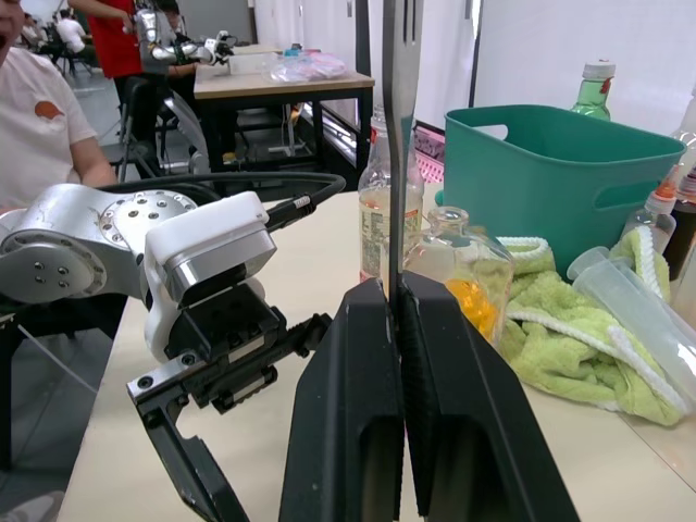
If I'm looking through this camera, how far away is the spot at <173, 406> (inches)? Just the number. 7.1
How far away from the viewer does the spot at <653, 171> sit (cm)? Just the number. 39.9
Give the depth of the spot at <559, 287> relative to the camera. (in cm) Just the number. 38.8
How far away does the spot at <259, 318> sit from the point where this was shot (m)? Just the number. 0.205
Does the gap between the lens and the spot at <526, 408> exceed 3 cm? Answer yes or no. yes
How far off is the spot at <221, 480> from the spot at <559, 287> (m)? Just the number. 0.334
